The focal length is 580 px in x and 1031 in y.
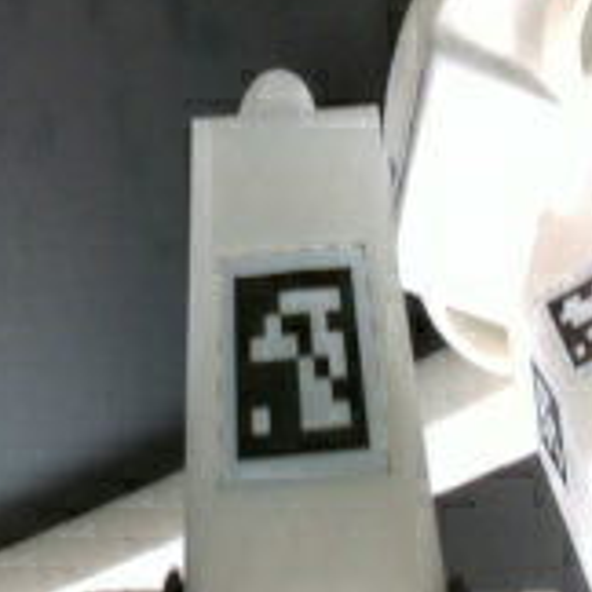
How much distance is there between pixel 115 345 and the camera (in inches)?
9.92

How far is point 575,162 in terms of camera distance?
236 millimetres

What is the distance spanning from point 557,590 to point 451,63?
214 mm

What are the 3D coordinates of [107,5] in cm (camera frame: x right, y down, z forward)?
(-7.3, -6.3, 22.3)

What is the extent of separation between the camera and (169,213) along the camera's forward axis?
0.242 meters

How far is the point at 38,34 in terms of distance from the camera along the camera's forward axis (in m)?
0.224

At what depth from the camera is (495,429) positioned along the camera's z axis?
23.7 centimetres

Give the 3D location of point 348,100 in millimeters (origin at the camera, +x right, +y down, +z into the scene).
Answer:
(21, -45, 237)

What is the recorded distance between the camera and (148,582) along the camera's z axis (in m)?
0.238

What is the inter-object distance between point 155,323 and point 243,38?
0.079m

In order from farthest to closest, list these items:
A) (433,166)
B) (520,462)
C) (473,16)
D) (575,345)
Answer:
(520,462) > (473,16) > (575,345) > (433,166)

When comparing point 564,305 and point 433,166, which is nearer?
point 433,166

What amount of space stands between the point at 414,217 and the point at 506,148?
24mm

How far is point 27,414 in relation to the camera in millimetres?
256

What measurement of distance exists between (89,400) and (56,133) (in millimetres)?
68

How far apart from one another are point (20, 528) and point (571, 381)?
0.236 metres

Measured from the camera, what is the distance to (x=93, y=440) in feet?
0.855

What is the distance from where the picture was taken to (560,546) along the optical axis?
0.291 meters

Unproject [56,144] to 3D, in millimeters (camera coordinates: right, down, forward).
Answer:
(-97, -35, 233)

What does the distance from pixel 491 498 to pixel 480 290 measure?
146mm

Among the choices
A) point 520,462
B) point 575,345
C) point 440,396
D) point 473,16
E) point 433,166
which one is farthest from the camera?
point 520,462

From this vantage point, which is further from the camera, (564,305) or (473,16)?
(473,16)

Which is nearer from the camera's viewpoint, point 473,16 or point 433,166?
point 433,166
